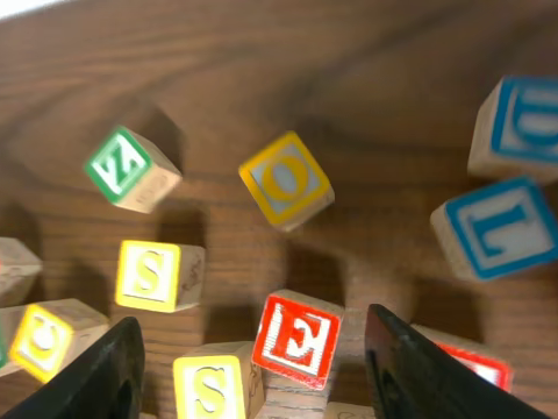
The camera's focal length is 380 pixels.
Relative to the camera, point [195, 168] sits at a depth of 20.2 centimeters.
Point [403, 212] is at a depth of 17.6 centimeters.
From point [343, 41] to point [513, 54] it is 7.5 centimeters.
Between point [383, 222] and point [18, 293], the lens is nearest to point [383, 222].
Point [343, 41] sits 19.3 centimeters from the camera.
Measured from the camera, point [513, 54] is 17.6 centimeters away.
